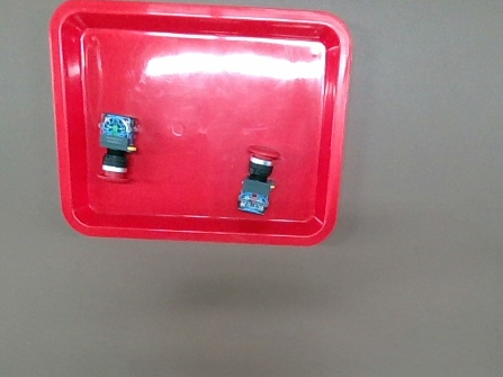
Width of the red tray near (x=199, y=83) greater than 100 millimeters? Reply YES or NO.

YES

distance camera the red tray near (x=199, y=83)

20.2 inches

